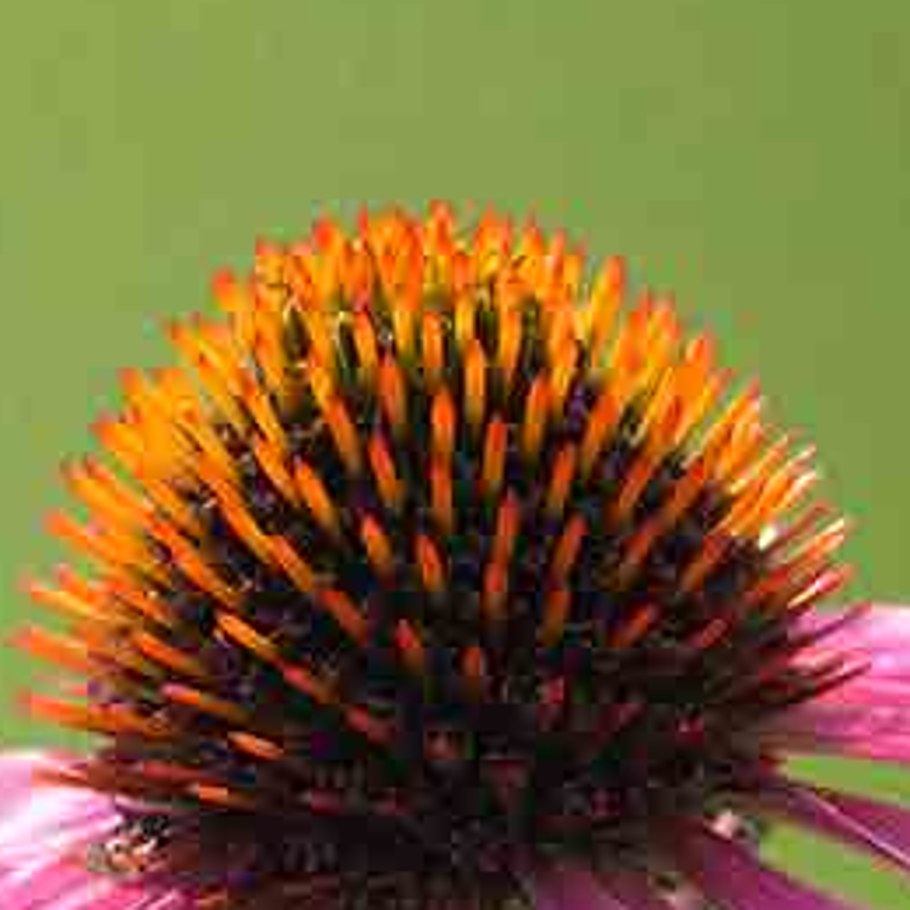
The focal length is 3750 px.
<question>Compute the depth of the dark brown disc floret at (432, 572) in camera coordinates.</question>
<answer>Somewhere near 14 centimeters.</answer>
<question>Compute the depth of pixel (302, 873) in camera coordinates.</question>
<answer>Somewhere near 14 centimeters.</answer>
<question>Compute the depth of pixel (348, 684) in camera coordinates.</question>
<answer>Somewhere near 14 centimeters.</answer>
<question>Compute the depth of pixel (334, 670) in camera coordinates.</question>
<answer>Somewhere near 14 centimeters.</answer>
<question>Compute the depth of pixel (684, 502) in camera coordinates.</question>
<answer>Somewhere near 15 centimeters.</answer>
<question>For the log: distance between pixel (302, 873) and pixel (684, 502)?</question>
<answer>~2 centimeters</answer>
